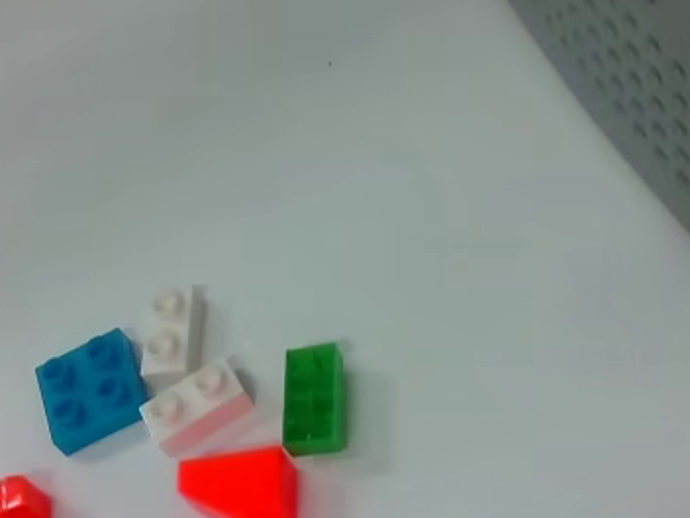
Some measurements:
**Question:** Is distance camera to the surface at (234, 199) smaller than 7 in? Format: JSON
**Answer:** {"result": false}

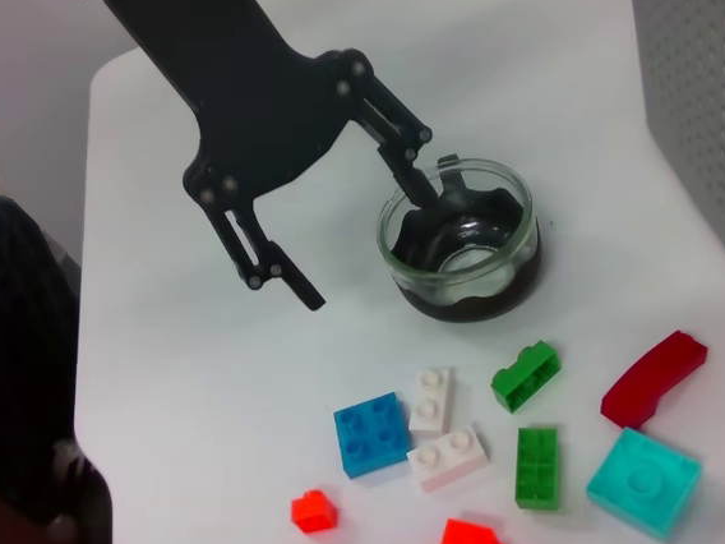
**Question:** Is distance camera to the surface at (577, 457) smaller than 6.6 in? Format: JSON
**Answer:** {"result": false}

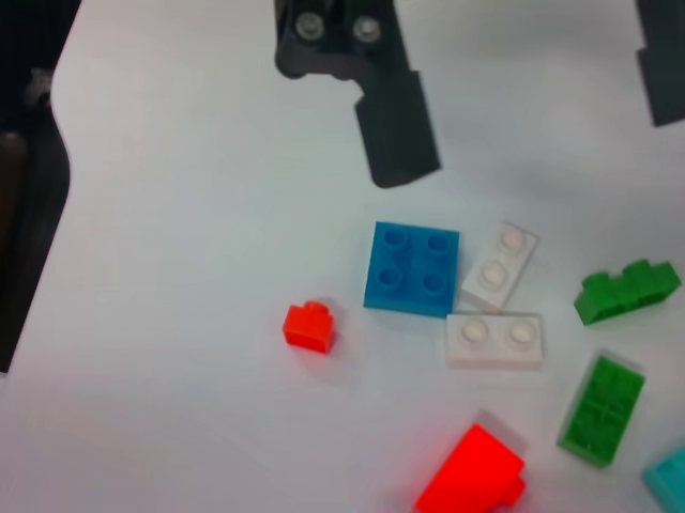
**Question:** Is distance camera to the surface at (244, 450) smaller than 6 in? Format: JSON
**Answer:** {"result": false}

